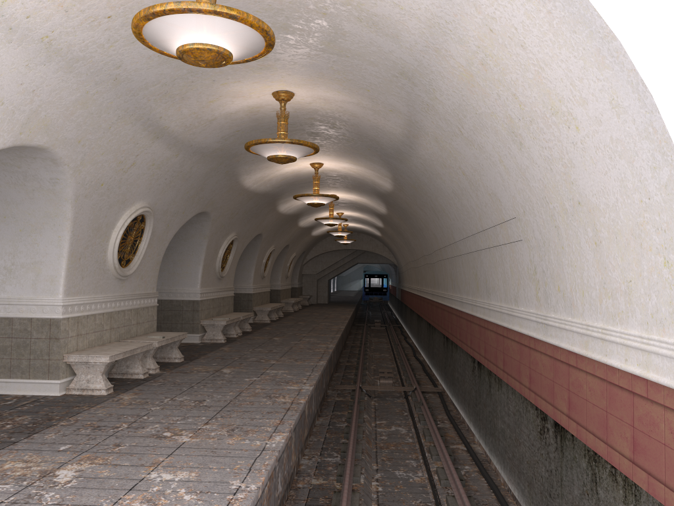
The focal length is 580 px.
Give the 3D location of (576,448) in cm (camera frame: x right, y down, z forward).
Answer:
(203, 166, 496)

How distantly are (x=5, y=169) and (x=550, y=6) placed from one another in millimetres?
6142

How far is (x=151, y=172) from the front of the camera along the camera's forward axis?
8.60m

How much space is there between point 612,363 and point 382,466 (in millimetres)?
5144

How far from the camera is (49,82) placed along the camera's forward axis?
541cm

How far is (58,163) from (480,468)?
21.2ft

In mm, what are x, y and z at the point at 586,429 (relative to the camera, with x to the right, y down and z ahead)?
(1906, 1347, 4466)

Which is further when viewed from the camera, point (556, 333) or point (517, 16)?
point (556, 333)

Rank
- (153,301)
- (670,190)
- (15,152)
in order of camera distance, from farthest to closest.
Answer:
(153,301), (15,152), (670,190)

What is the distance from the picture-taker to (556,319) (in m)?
5.13

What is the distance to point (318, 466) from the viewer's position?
7938 mm

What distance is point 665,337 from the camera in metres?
3.26

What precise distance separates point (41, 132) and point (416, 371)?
40.6 ft

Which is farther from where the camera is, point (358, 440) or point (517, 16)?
point (358, 440)

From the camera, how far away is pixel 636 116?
3.06 m

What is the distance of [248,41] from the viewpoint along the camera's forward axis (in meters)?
4.13

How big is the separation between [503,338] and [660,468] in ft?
13.1

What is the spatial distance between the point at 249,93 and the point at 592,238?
5090 millimetres

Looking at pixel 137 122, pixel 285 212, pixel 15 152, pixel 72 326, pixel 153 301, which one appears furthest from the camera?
pixel 285 212

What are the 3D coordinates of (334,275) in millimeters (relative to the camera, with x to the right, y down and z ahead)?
(-135, 1296, 34319)

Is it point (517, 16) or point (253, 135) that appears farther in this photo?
point (253, 135)

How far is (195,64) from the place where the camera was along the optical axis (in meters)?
4.21

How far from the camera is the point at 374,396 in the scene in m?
13.3
